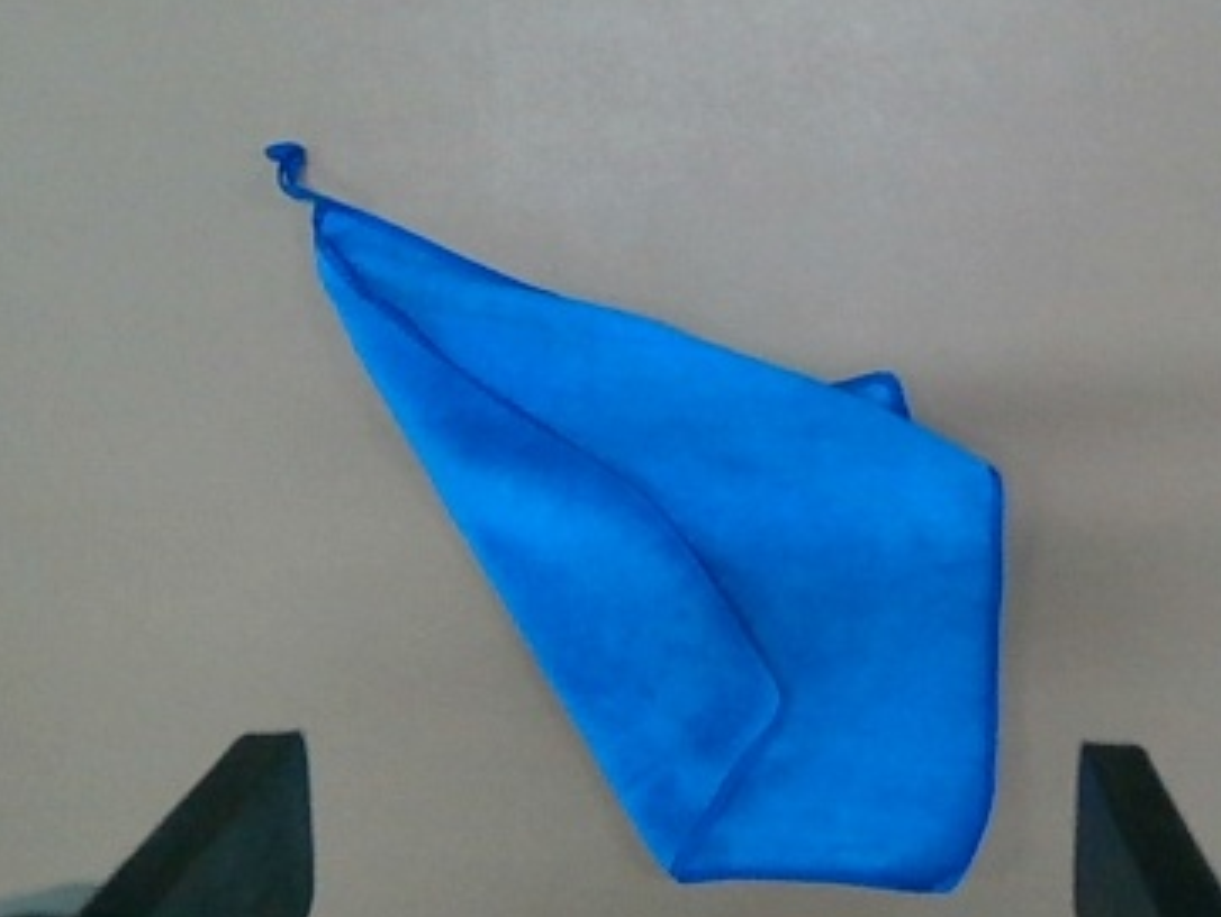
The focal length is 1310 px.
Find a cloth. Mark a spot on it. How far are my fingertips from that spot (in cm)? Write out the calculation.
Where the fingertips would meet: at (705, 770), depth ≈ 16.4 cm
Cloth: at (740, 561), depth ≈ 55.8 cm
Forward = object depth - fingertip depth = 55.8 - 16.4 = 39.4 cm
Right of the fingertips ≈ -1.1 cm
Down from the fingertips ≈ 5.4 cm
Distance = √(forward² + right² + down²) = √(39.4² + (-1.1)² + 5.4²) = 39.8 cm
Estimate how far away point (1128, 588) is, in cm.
56.4
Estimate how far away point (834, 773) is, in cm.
56.8
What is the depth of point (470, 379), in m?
0.549
